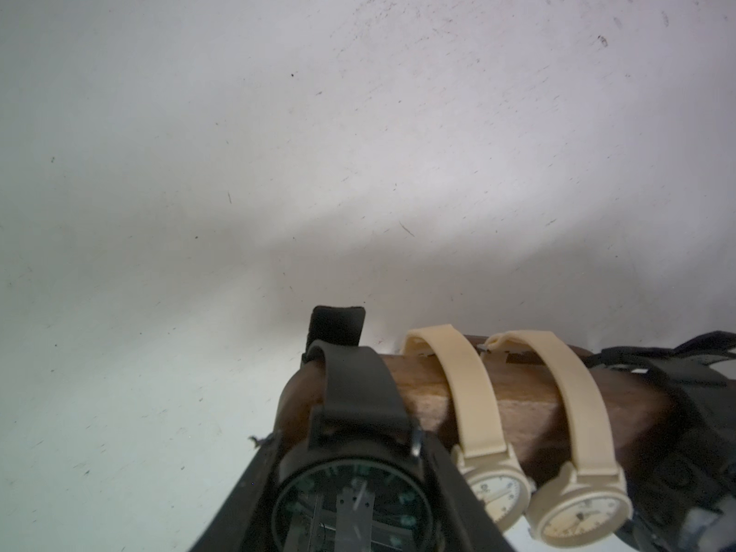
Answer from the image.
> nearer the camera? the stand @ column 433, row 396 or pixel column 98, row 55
The stand @ column 433, row 396.
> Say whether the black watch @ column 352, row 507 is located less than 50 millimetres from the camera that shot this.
No.
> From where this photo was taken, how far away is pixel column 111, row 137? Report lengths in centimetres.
16.1 centimetres.
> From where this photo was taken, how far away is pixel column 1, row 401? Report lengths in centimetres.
15.1 centimetres.
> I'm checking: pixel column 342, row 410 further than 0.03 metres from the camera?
Yes.
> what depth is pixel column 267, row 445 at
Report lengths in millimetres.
85 millimetres.
